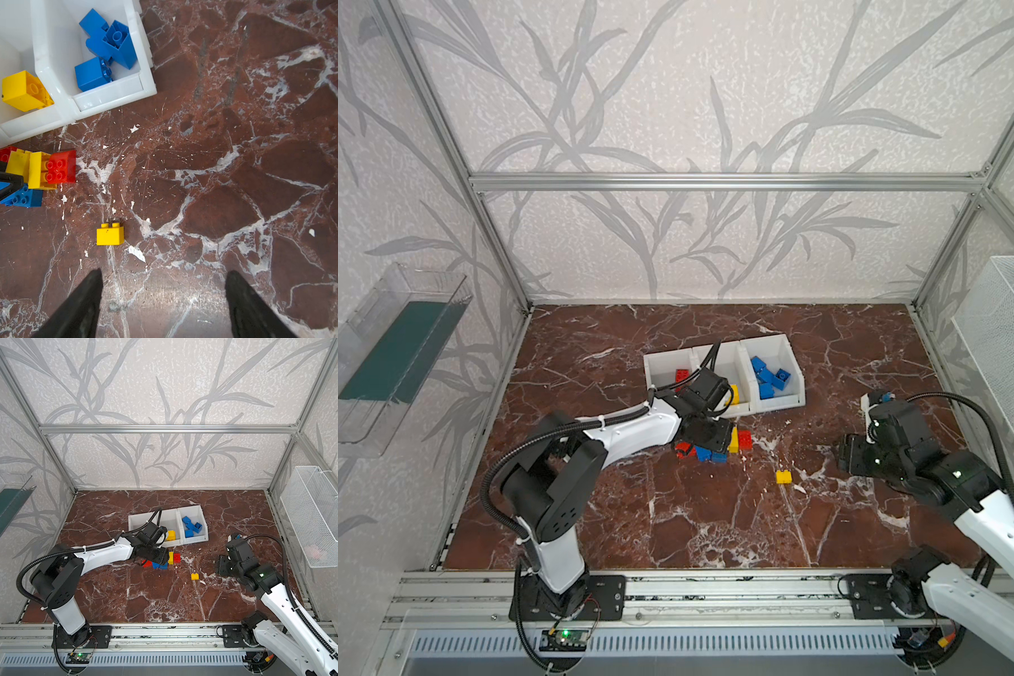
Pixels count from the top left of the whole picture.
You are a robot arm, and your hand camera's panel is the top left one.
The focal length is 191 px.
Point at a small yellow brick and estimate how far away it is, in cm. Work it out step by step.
Position in the image: (110, 234)
Opposite edges: (96, 233), (124, 233)
Span in pixels = 124 - 96 = 28 px
True span ≈ 3.5 cm
Depth = focal length · true span / span in pixels = 191 · 3.5 / 28 = 23.9 cm
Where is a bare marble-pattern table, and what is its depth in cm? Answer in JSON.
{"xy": [278, 175], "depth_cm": 22.1}
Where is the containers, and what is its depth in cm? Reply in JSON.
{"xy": [108, 99], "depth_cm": 24.7}
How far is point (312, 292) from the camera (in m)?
0.198
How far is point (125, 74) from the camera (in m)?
0.284
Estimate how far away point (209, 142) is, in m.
0.246
